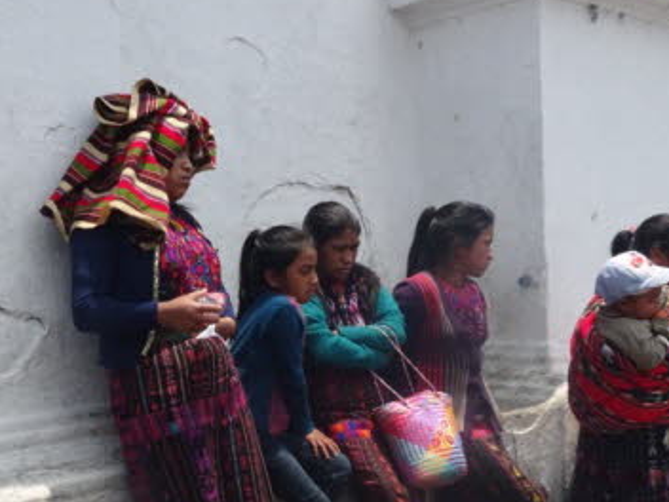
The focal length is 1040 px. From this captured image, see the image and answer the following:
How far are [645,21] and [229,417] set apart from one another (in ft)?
10.5

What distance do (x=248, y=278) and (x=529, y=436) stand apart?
157cm

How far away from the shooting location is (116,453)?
2.90m

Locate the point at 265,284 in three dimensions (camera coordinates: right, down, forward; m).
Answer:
(-0.22, 0.11, 3.25)

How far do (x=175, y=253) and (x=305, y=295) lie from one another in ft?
1.76

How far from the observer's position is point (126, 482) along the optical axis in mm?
2855

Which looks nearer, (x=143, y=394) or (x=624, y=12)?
(x=143, y=394)

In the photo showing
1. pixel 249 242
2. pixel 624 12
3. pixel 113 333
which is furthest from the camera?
pixel 624 12

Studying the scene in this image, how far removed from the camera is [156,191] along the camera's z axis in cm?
281

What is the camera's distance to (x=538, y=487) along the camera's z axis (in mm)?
3790

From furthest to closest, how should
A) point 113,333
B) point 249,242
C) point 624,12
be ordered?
1. point 624,12
2. point 249,242
3. point 113,333

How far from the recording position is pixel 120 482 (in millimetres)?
2837

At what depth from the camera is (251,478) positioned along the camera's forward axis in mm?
2845

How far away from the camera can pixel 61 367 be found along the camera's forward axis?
2905 mm

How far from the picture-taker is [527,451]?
13.9ft

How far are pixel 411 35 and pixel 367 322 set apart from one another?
1.83 metres

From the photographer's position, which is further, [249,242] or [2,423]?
[249,242]

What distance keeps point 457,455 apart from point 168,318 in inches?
49.8

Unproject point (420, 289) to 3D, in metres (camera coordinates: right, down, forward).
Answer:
(0.31, 0.15, 3.82)

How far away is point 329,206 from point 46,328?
1109 mm

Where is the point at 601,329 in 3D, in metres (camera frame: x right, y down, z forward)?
(0.88, 0.27, 3.56)

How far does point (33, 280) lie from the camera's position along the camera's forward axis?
112 inches

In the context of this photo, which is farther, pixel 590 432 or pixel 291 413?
pixel 590 432
